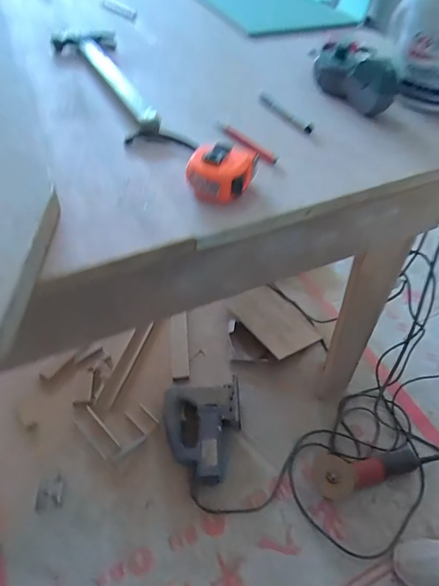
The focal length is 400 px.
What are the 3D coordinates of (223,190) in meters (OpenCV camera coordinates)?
(0.004, -0.108, 0.425)

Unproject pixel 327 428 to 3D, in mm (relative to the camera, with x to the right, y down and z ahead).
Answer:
(280, 352, 1046)

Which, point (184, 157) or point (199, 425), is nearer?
point (184, 157)

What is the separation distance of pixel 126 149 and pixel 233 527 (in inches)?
32.51

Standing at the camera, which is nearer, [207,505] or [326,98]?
[326,98]

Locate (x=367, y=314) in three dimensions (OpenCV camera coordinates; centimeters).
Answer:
(32.1, 4.6, 87.3)

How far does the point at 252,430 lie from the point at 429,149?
2.490ft

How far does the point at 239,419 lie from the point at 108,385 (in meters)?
0.370

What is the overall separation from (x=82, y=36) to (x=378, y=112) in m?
0.523

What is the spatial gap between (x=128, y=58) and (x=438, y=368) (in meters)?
1.123

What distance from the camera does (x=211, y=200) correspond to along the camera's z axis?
0.431m

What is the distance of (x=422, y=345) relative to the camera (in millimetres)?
1222

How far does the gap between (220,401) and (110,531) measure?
1.244ft

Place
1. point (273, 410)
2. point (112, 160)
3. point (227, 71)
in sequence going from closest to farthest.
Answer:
point (112, 160) → point (227, 71) → point (273, 410)

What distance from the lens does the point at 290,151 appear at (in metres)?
0.547

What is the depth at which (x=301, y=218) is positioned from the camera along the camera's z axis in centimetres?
44.6

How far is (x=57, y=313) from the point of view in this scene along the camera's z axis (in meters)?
0.450

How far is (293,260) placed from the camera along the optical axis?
58.3 cm

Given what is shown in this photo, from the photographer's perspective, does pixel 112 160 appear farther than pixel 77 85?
No

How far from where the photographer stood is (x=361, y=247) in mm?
658

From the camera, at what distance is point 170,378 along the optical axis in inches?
44.29

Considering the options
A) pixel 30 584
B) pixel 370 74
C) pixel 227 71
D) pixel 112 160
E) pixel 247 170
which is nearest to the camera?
pixel 247 170

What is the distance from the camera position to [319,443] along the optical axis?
1.027m
